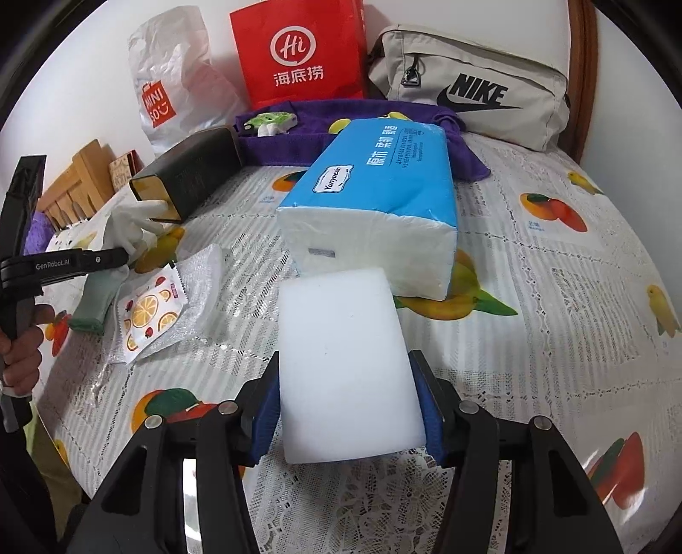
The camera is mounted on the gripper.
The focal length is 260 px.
> To centre the Nike pouch, which direction would be productive to pan, left or right?
right
> Tap the Nike pouch on its right side, camera view. Does the Nike pouch end up farther or closer, relative to the white sponge block seen at 346,383?
closer
> To drag a selection box from the center of the Nike pouch to the center of the white sponge block seen at 346,383 in top-origin pixel coordinates, would the y displacement be positive or negative?
positive
> If a second camera were placed far out along the first camera's view direction, facing back at it, which object would it see as more distant, the blue tissue pack or the Nike pouch?
the blue tissue pack
> With y measured upward from the image's bottom edge, is the y of the Nike pouch greater than the y of the white sponge block seen at 346,383?
yes
